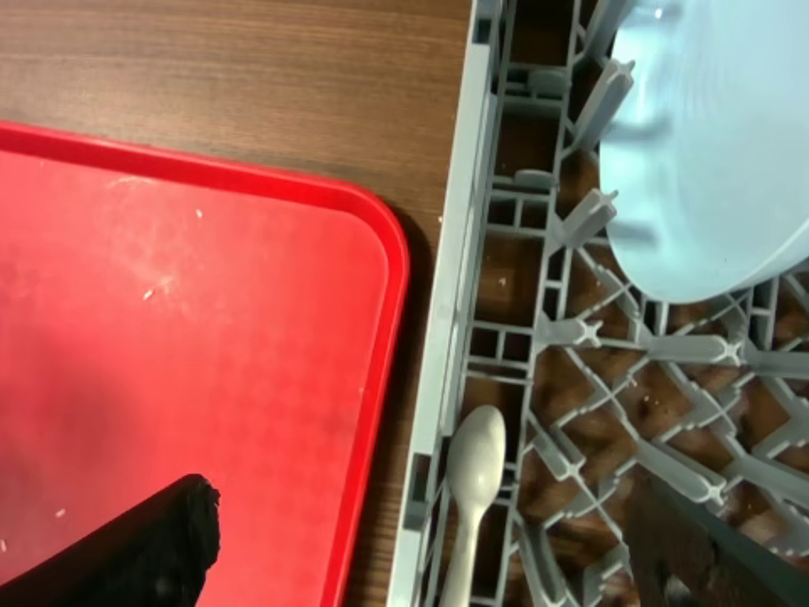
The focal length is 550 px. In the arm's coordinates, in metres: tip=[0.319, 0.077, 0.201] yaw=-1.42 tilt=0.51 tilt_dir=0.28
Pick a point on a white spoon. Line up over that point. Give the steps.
White spoon: at (476, 456)
Spot straight below the gripper: (441, 419)
Gap right in the picture ≈ 0.015 m
Gap up in the picture ≈ -0.027 m
Picture right, in the arm's axes = (cos(yaw), sin(yaw)) = (cos(-1.42), sin(-1.42)) = (0.150, -0.989)
Picture up, in the arm's axes = (-sin(yaw), cos(yaw)) = (0.989, 0.150)
Move = gap right × picture right + gap up × picture up = 0.015 × (0.150, -0.989) + (-0.027) × (0.989, 0.150) = (-0.024, -0.019) m
Goal = tip + move = (0.319, 0.077) + (-0.024, -0.019) = (0.295, 0.058) m
Distance to move = √((-0.024)² + (-0.019)²) = 0.031 m
Lined up before the move (within 0.02 m)? 0.031 ≥ 0.02, so no
